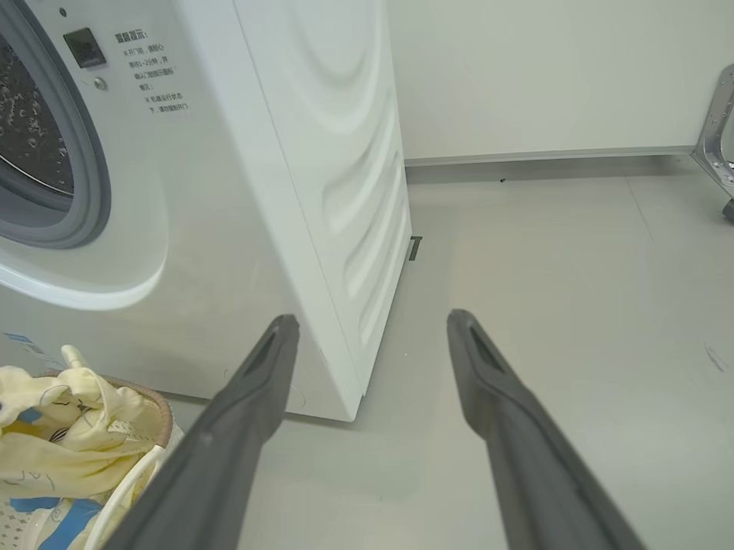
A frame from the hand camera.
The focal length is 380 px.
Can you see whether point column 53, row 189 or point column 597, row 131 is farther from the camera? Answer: Point column 597, row 131.
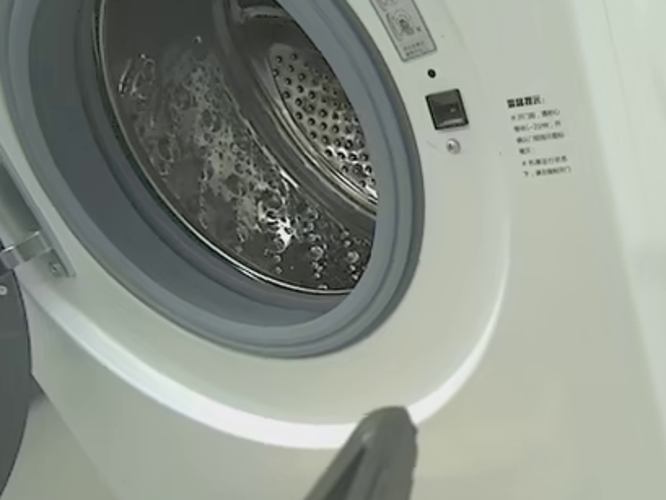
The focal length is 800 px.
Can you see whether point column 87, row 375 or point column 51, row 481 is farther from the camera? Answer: Point column 51, row 481.
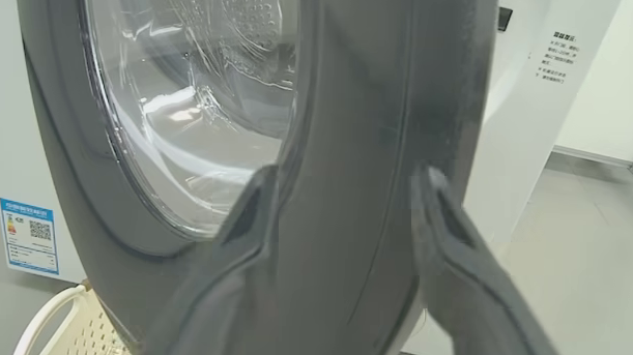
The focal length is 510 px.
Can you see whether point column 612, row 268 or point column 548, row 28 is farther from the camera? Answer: Point column 612, row 268.
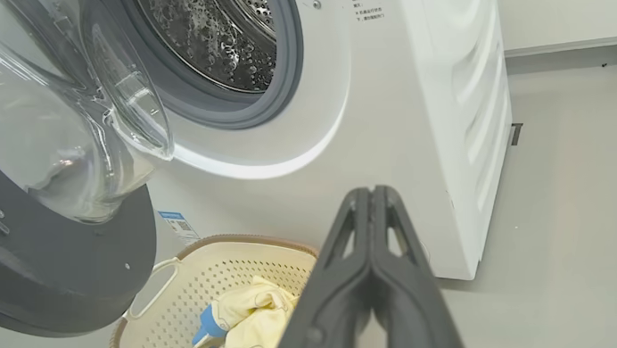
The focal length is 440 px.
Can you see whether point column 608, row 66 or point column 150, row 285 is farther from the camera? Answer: Point column 608, row 66.
